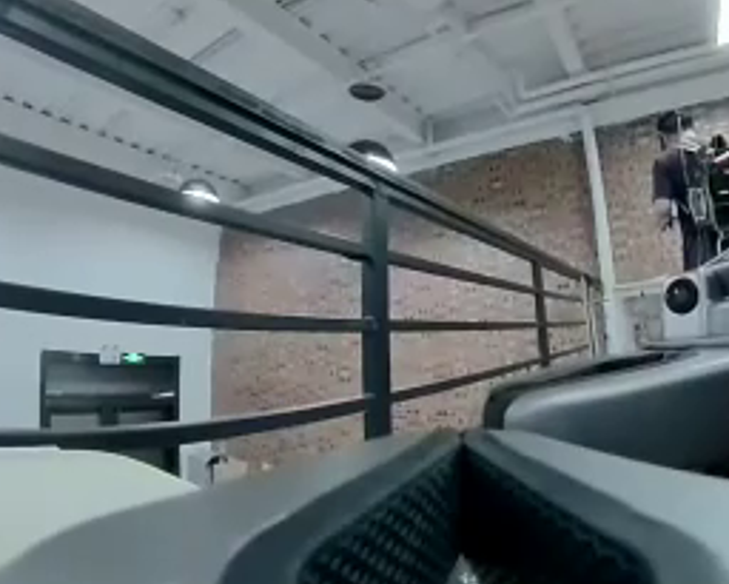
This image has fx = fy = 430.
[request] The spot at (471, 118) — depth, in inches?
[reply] approx. 196.7 in
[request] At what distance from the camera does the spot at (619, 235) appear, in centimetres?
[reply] approx. 403.3 cm
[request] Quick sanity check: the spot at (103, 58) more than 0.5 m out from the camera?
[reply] yes
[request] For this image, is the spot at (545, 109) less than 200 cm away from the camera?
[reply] no
